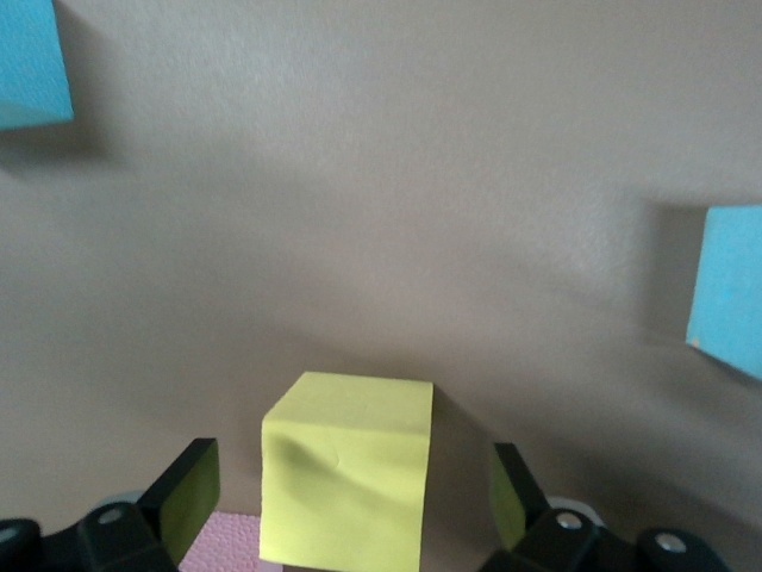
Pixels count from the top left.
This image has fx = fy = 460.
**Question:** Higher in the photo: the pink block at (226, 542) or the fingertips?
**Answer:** The fingertips

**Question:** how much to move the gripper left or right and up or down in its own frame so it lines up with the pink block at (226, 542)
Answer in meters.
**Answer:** Left 0.067 meters, then down 0.066 meters

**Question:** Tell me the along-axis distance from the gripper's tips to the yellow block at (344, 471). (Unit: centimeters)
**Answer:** Roughly 0.6 centimeters

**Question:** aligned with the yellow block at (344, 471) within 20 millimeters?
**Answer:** Yes

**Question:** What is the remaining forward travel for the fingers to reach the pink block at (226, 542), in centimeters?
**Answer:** Roughly 5.4 centimeters

